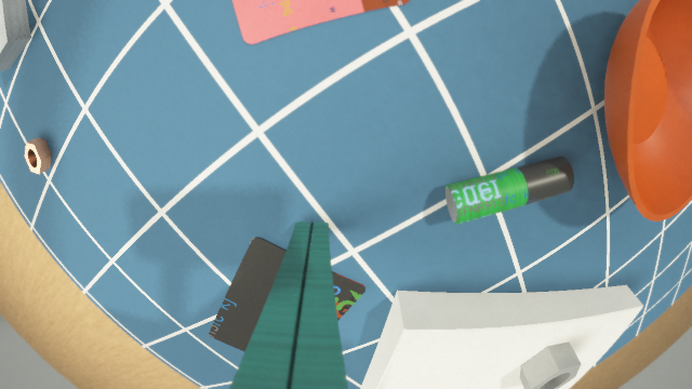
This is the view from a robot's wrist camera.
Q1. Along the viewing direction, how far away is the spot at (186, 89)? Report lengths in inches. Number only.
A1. 3.5

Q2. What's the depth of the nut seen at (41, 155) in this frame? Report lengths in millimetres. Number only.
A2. 90

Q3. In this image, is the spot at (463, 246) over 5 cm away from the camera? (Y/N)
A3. Y

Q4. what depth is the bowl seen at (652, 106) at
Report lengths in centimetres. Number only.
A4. 8.1

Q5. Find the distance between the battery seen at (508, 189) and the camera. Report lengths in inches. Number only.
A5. 3.6

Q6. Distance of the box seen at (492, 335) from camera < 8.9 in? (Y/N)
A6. Y

